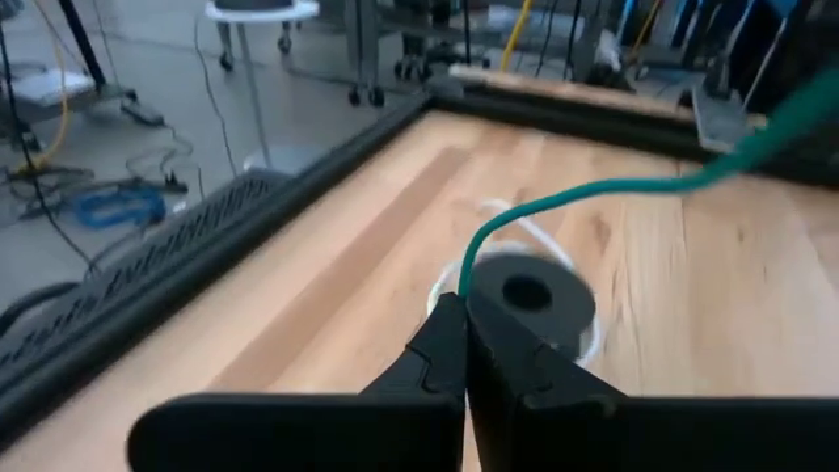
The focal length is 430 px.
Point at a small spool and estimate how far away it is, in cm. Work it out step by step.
Location: (528, 283)
Opposite edges: (488, 257), (587, 328)
Size in pixels = sqrt((587 - 488)^2 + (328 - 257)^2) = 122 px
True size: about 6.4 cm
Distance = focal length * true size / size in pixels = 430 * 6.4 / 122 = 22.6 cm
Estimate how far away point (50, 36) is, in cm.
258.0
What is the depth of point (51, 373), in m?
0.190
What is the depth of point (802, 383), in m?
0.217
